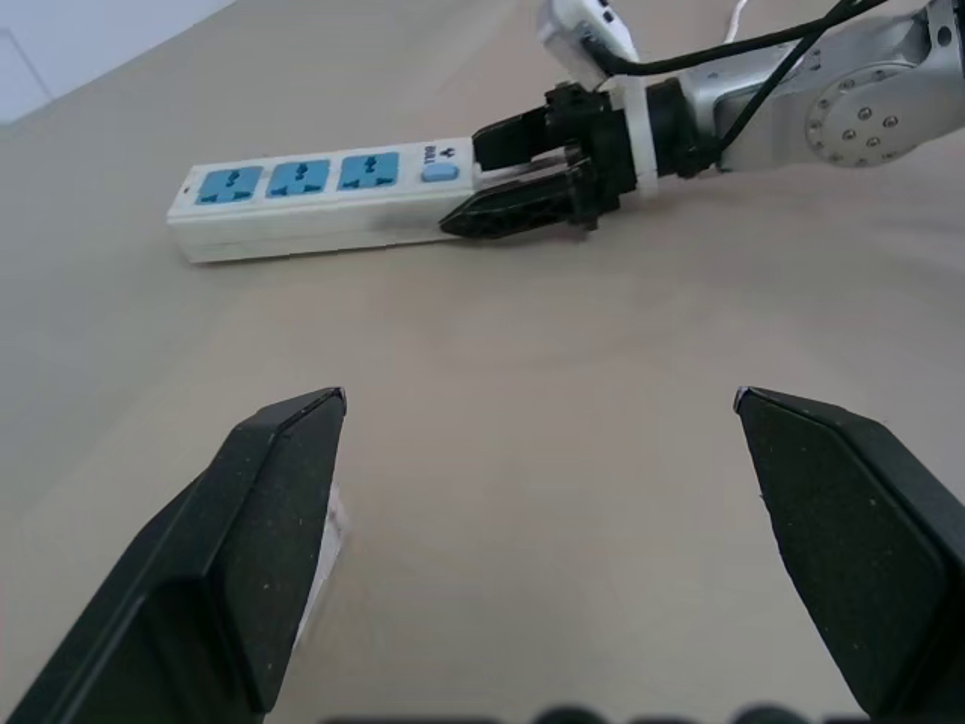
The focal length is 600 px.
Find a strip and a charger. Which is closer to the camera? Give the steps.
Strip: at (302, 198), depth ≈ 33.0 cm
Charger: at (333, 551), depth ≈ 22.2 cm
Comparison: 22.2 < 33.0
Closer to the camera: charger
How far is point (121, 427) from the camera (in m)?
0.276
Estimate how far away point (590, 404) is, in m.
0.261
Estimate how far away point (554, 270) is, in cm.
32.6
